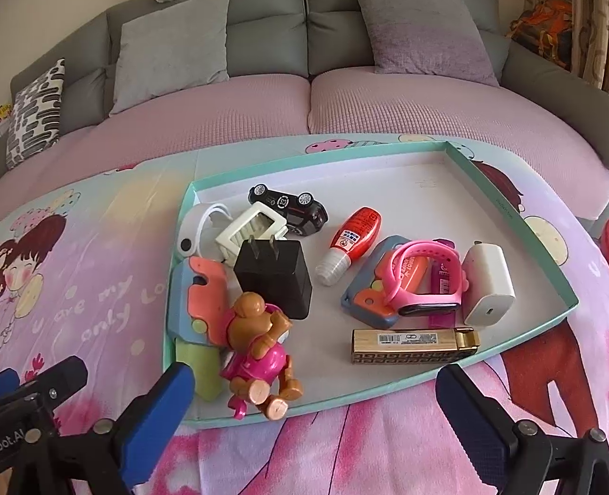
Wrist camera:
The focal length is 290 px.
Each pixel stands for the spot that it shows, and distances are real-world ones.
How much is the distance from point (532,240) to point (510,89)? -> About 928 millimetres
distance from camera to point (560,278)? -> About 162 millimetres
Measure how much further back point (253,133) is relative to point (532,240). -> About 270 millimetres
